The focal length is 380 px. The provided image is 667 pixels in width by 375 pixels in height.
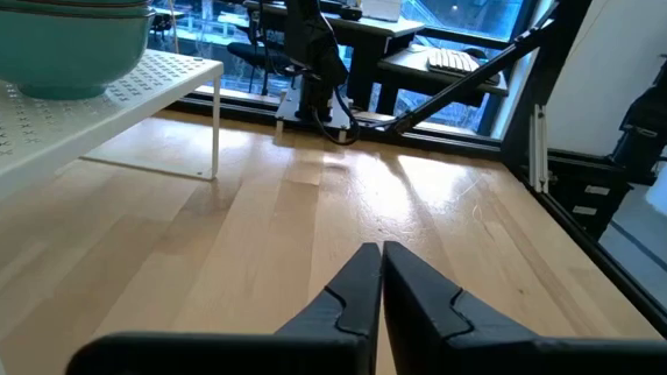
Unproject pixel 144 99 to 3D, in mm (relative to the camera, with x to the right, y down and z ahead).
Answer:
(-135, -63, 271)

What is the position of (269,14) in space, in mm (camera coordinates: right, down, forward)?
(-183, -494, 1085)

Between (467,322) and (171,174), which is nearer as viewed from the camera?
(467,322)

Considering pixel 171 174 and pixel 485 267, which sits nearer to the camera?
pixel 485 267

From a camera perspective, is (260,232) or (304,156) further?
(304,156)

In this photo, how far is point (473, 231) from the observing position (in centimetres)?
45.5

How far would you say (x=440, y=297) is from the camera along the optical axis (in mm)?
70

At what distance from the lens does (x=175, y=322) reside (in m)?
0.271

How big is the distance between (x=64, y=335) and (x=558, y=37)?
707 millimetres

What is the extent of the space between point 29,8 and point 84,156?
313 millimetres

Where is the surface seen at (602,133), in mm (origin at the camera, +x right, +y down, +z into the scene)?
(2085, -420, 2891)

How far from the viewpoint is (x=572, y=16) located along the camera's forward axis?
0.566 meters

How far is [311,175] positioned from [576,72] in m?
2.927

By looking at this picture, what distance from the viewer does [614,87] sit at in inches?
107.37

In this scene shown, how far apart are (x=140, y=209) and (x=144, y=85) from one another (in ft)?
0.475

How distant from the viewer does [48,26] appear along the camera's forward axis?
19.5 centimetres

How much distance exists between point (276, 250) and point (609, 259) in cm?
39.2

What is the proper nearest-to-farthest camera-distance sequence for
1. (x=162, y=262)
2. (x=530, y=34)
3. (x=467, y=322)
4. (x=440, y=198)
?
(x=467, y=322), (x=162, y=262), (x=440, y=198), (x=530, y=34)

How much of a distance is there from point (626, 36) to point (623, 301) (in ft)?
9.879

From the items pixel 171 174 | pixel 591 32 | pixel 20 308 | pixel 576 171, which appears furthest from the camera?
pixel 591 32

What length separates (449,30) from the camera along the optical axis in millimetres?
3116

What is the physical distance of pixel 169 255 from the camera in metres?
0.333

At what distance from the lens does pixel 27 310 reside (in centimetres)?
25.8
